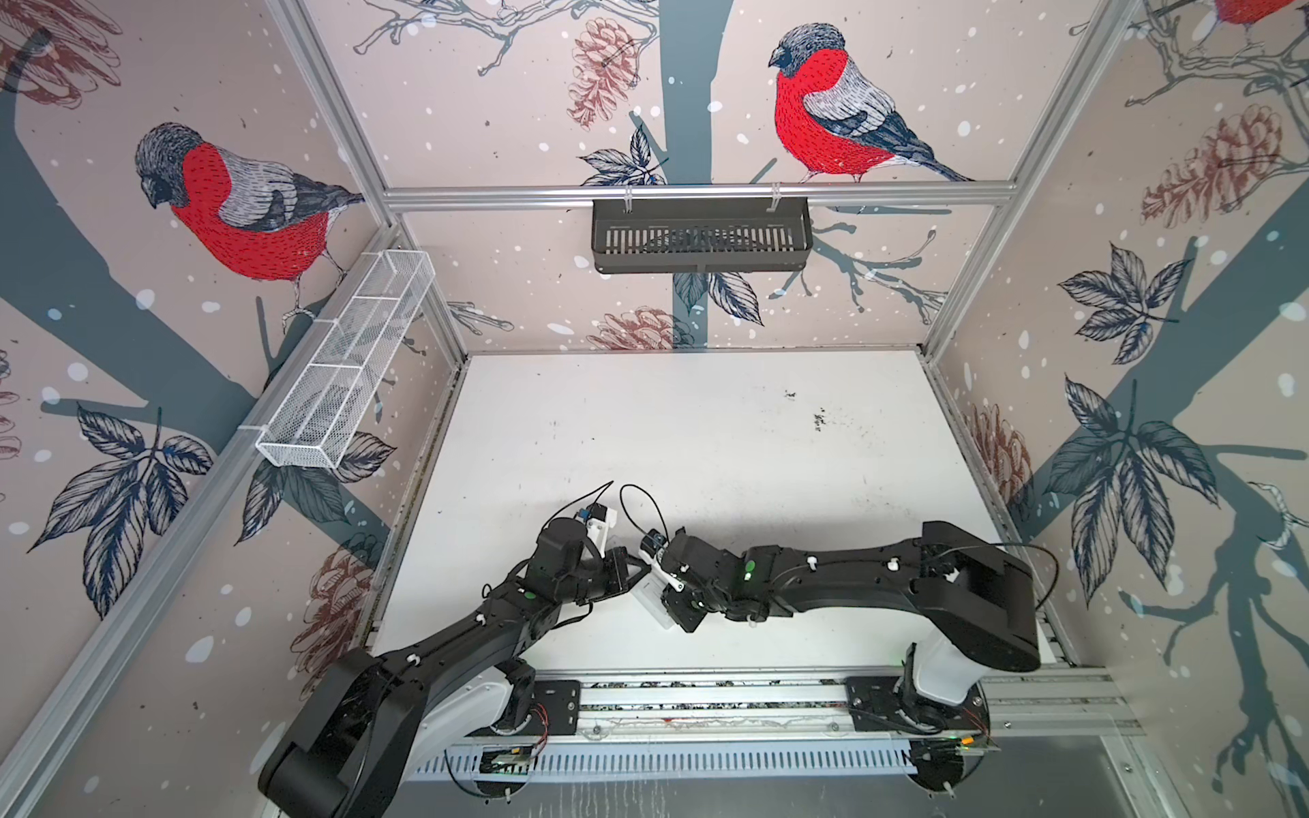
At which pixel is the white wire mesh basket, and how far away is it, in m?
(316, 417), 0.729 m
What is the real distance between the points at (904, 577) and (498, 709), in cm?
51.3
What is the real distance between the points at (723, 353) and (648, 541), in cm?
64.8
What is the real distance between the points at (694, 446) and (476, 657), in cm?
62.1
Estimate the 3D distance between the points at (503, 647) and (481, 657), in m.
0.04
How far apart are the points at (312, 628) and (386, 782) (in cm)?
48.1
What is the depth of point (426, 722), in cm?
50.5
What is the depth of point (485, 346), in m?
1.30
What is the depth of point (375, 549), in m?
0.95
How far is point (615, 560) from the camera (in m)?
0.75
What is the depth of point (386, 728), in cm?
41.5
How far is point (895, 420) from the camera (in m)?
1.10
